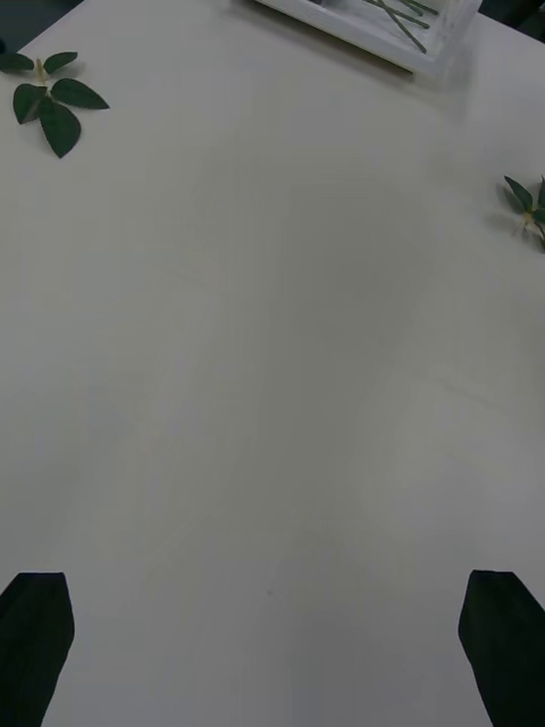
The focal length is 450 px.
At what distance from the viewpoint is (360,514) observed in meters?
0.350

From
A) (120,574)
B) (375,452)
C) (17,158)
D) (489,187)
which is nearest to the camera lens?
(120,574)

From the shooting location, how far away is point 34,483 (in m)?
0.304

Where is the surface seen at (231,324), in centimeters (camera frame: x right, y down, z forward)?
(-3.5, -3.5, 40.0)

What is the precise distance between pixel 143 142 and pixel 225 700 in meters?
0.505

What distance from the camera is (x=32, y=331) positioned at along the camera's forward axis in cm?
35.2

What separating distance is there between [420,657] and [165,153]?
514mm

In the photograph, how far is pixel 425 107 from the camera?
2.149 feet

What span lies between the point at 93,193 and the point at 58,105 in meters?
0.122

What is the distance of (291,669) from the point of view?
0.953 feet

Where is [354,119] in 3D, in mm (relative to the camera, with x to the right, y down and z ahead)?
(114, -329, 595)

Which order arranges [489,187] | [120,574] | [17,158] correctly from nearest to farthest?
[120,574]
[17,158]
[489,187]

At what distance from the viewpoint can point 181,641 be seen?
0.928 feet

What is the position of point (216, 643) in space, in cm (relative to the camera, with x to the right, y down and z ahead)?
(-3.5, 18.2, 28.7)

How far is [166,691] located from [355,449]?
214 mm

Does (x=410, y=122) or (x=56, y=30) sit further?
(x=410, y=122)

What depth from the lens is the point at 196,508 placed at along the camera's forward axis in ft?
1.057

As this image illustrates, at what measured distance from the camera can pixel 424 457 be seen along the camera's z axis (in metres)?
0.387

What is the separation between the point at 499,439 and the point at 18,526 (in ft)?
1.319

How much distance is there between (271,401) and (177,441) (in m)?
0.085

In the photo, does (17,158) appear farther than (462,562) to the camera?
Yes

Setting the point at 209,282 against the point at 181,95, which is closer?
the point at 209,282

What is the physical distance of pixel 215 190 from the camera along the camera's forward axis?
1.545 ft
